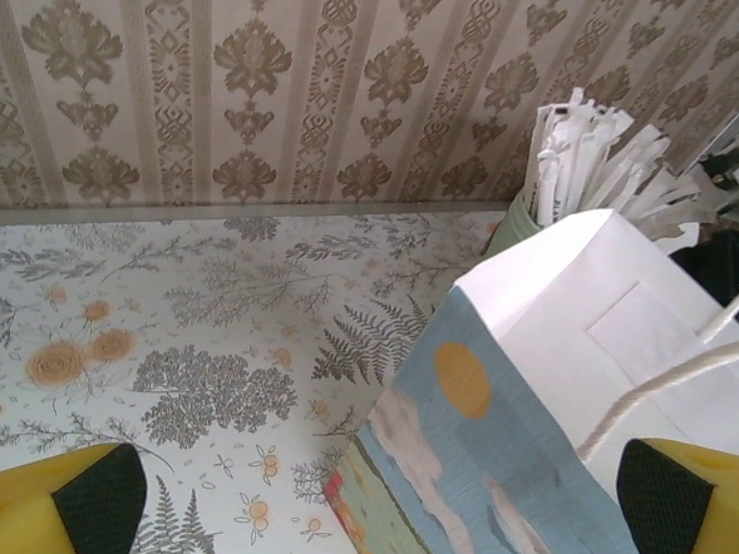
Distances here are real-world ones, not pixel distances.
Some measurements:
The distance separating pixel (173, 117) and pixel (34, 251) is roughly 17.7cm.
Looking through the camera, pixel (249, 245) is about 51.3cm away.
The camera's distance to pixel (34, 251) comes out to 44.4cm.
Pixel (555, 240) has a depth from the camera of 22.0cm.
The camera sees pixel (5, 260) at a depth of 43.2cm.
